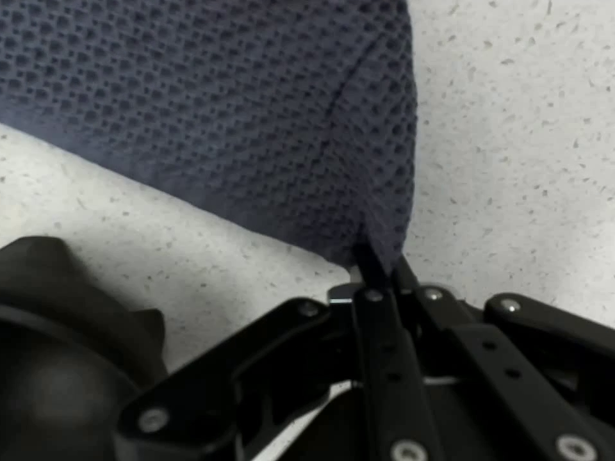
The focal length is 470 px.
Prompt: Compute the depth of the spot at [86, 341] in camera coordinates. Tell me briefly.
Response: The estimated depth of the spot at [86, 341] from the camera is 5.2 inches.

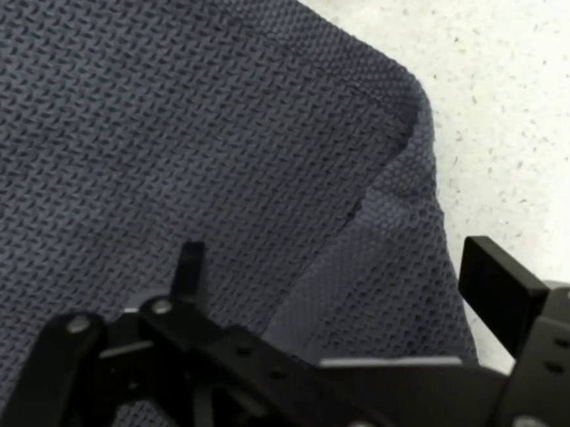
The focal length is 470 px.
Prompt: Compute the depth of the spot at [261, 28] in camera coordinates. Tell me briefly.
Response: The estimated depth of the spot at [261, 28] from the camera is 7.2 inches.

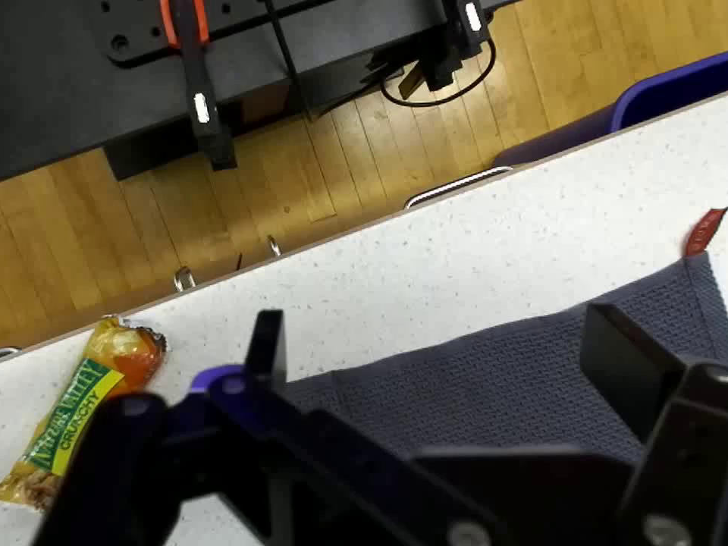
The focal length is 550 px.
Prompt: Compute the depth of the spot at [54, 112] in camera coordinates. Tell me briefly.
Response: The estimated depth of the spot at [54, 112] from the camera is 14.8 inches.

